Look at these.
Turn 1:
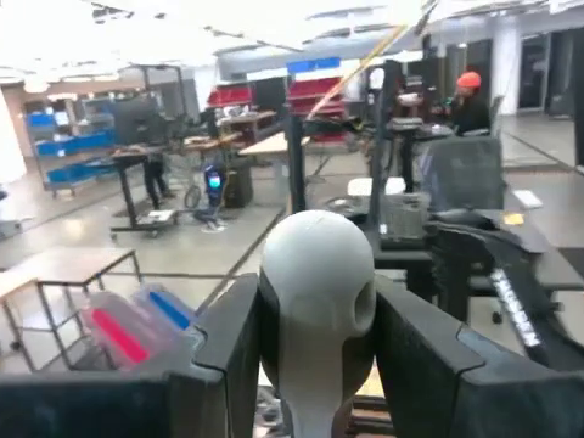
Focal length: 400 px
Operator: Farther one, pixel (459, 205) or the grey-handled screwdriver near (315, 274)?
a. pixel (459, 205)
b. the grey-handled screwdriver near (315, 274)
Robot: a
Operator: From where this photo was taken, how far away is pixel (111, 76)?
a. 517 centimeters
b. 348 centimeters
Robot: a
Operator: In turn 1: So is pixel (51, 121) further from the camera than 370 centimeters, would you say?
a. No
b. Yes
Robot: b
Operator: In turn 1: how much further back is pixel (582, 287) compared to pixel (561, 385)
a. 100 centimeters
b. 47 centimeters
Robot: a
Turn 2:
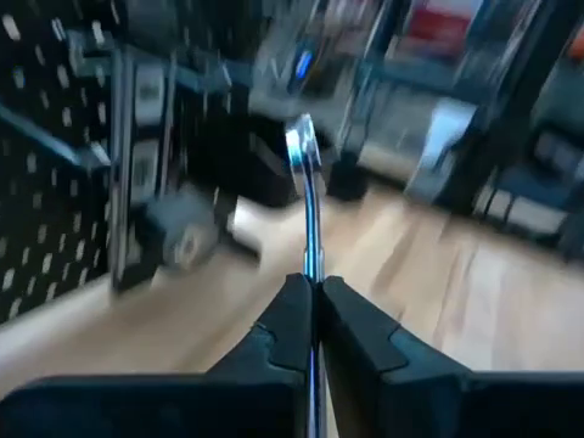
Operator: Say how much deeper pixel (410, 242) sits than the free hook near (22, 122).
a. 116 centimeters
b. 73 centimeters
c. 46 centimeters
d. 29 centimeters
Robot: d
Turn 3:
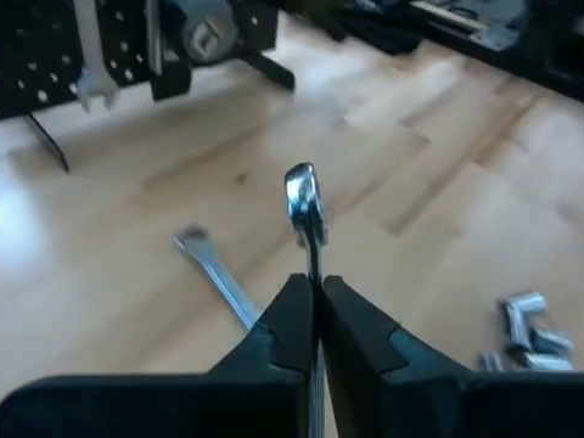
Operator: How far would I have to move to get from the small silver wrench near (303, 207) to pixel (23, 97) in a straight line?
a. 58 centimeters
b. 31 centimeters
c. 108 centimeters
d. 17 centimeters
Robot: b
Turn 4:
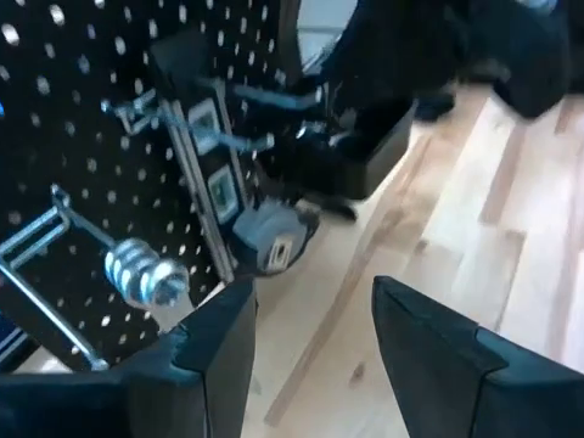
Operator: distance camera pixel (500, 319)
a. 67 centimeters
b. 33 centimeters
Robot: b
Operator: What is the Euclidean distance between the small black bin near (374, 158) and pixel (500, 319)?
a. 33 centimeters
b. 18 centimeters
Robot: b
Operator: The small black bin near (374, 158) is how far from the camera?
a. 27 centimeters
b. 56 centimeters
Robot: a
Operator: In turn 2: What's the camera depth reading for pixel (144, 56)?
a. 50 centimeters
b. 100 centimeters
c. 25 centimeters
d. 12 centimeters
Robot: c
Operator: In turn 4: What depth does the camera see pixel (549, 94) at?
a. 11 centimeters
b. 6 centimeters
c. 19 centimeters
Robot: c
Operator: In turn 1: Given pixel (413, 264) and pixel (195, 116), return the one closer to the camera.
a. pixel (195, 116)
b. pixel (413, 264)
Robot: b
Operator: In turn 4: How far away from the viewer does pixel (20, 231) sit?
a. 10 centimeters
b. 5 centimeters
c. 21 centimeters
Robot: c
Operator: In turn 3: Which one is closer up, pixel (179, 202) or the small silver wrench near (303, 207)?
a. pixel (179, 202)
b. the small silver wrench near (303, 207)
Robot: b
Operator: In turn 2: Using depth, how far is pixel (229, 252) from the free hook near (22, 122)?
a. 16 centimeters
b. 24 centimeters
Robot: b
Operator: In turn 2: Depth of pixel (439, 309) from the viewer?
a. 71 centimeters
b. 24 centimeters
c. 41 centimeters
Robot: c
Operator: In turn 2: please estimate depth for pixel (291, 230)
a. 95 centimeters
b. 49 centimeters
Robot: b
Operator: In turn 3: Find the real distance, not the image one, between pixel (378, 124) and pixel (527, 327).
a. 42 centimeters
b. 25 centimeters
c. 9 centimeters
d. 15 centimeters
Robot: b
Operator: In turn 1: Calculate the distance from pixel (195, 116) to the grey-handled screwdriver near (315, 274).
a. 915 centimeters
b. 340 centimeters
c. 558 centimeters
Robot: c
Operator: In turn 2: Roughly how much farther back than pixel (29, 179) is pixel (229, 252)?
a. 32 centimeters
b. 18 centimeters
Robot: b
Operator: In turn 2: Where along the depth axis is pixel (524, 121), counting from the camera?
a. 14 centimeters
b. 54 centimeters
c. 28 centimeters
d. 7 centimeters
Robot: b
